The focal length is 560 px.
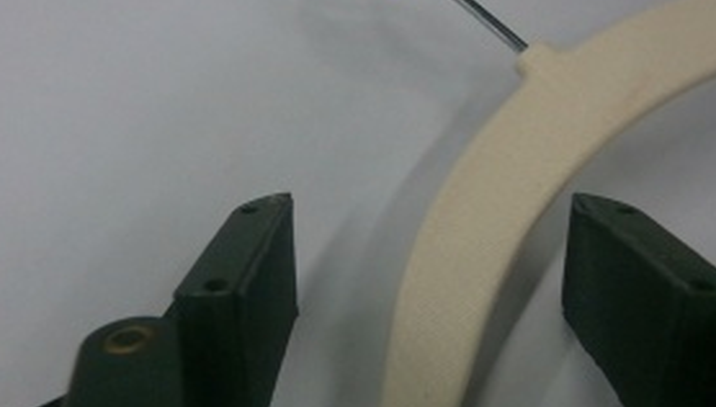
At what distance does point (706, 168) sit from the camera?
11.7cm

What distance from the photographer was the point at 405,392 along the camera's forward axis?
0.084 meters

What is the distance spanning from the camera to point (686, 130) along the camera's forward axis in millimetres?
121

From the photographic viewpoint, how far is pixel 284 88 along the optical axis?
5.40 inches

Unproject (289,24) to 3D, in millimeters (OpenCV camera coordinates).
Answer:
(-18, -47, 146)

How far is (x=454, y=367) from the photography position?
0.271ft

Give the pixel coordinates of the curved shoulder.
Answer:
(485,184)

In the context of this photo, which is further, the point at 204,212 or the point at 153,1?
the point at 153,1

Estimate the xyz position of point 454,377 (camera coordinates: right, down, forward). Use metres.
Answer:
(0.014, 0.026, 0.082)

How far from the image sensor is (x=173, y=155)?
13.3 cm

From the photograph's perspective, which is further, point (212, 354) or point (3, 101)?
point (3, 101)

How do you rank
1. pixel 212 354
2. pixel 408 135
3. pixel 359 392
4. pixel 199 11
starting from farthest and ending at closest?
pixel 199 11 → pixel 408 135 → pixel 359 392 → pixel 212 354

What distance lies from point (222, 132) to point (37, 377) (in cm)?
6.4

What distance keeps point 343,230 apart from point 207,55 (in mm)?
61

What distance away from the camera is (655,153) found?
4.69 inches

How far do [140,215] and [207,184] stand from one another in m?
0.016

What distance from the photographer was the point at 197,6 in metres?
0.152

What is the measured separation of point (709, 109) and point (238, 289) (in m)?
0.113
